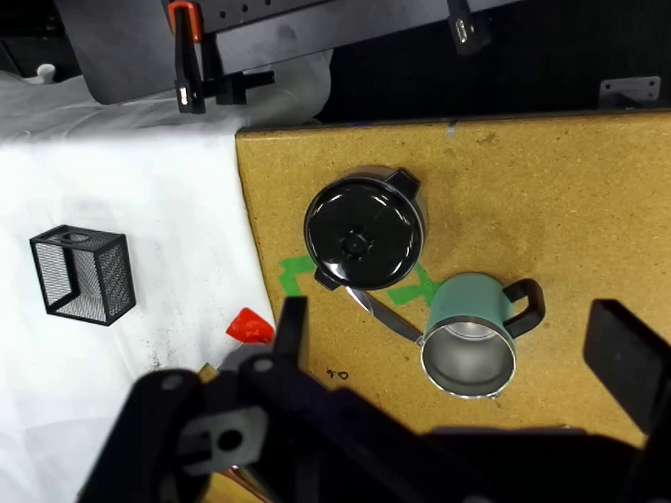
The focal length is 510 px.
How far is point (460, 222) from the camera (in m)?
0.559
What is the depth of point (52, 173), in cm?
67.7
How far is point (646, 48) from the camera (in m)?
1.045
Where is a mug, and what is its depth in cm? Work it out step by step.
Pixel: (471, 337)
Opposite edges: (458, 396), (497, 282)
Size in pixels = √((497 − 458)² + (396 − 282)²) = 120 px
Real size ≈ 12.8 cm
Distance = focal length × real size ÷ size in pixels = 510 × 12.8 ÷ 120 = 54.4 cm
